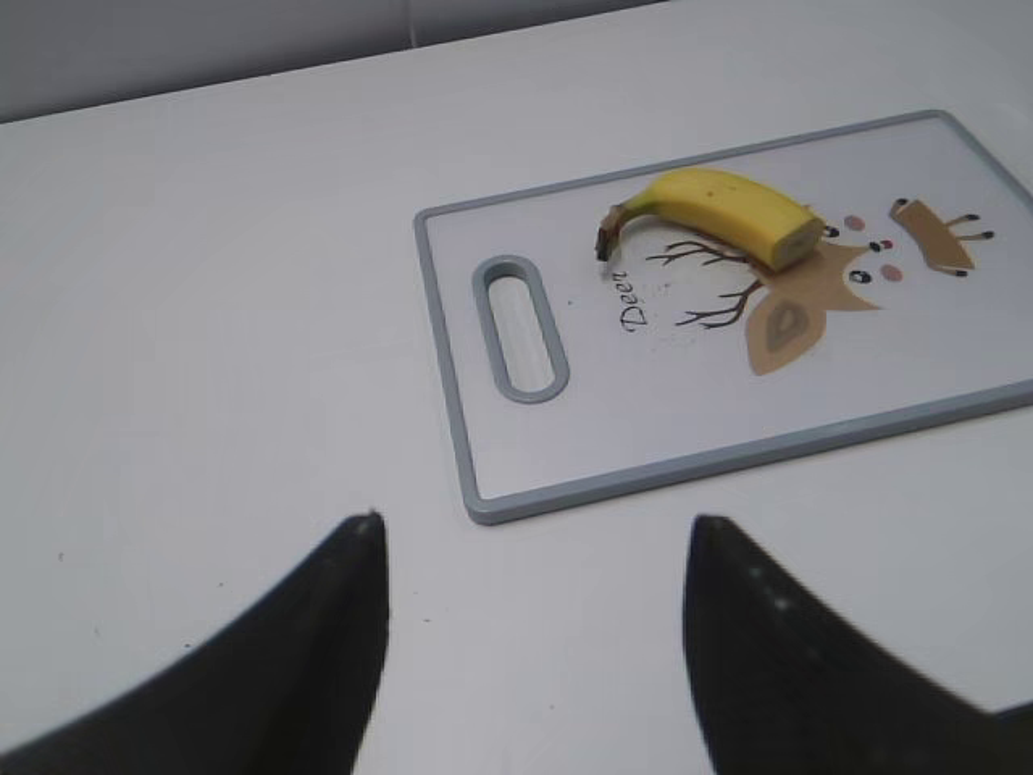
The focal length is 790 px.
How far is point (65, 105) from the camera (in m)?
0.647
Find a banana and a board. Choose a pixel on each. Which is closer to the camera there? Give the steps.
Banana: at (727, 205), depth ≈ 45.1 cm
Board: at (669, 388), depth ≈ 40.9 cm
Compare the depths: 40.9 < 45.1
Closer to the camera: board
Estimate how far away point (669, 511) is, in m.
0.371
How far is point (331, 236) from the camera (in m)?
0.513
